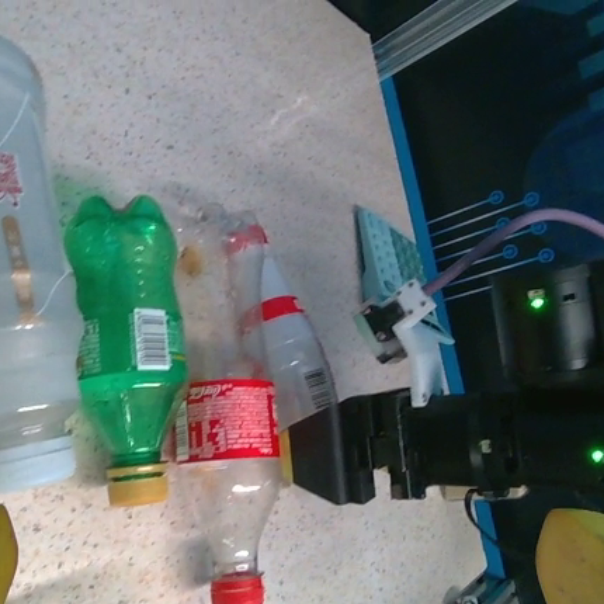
If the arm on the image's right takes whichever of the two is further right, which does it take, the green bottle at x=121, y=252 or the red cap at x=236, y=593?

The red cap.

If you subtract the horizontal image position of the green bottle at x=121, y=252 from that of the red-labelled bottle at x=228, y=441, measured from the left edge, is the result positive?

Yes.

